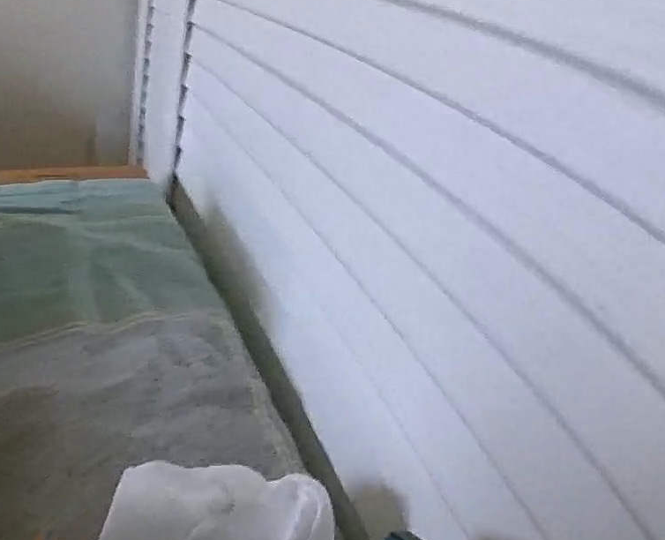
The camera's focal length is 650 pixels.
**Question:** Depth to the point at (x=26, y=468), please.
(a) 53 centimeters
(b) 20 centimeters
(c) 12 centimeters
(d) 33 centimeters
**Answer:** (b)

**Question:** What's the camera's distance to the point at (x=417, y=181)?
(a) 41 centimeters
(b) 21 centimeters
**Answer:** (b)

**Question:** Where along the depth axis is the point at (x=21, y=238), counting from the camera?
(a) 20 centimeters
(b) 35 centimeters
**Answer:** (b)

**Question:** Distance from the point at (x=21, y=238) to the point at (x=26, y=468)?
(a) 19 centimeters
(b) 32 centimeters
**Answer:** (a)

